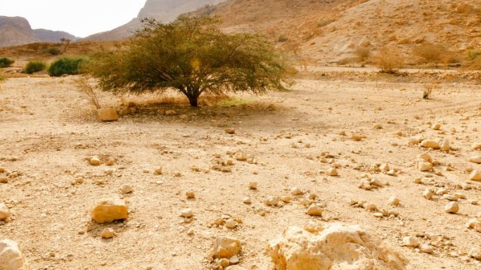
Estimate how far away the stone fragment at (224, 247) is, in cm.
277.1
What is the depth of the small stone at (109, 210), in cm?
335.0
